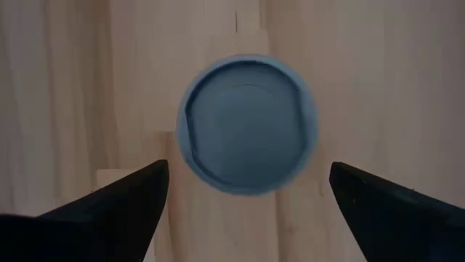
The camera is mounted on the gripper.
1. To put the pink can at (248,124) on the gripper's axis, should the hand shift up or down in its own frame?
Up.
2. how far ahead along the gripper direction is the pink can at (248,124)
0.3 inches.
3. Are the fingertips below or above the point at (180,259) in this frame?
Above.
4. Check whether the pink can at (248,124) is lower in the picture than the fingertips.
No.
